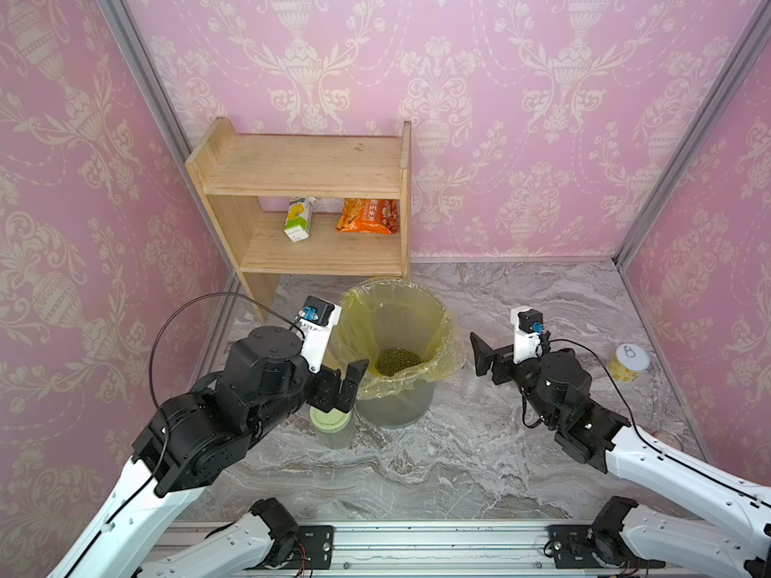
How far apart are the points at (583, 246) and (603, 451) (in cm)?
82.6
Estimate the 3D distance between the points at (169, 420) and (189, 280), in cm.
73.7
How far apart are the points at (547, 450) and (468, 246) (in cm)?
61.5
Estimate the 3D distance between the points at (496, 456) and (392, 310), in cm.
38.3
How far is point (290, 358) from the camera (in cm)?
41.4
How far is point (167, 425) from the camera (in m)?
0.39
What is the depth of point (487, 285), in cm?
117.0
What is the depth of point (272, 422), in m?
0.45
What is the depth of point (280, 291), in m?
1.16
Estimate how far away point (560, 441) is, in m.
0.60
